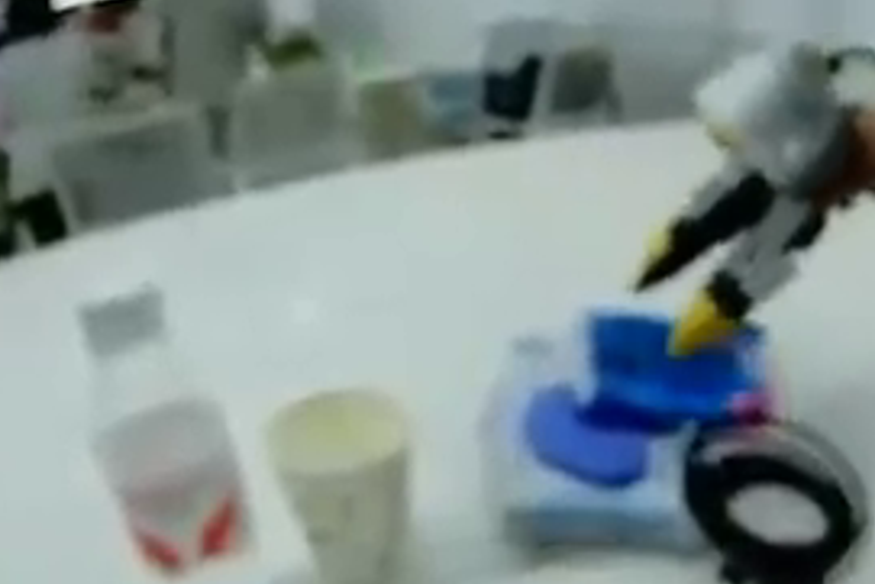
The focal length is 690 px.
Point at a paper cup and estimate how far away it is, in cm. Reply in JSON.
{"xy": [334, 446], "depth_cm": 30.5}
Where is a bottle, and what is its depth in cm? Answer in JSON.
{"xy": [163, 433], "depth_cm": 24.0}
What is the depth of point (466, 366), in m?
0.527
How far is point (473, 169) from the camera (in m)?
1.142
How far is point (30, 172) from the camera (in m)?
2.327
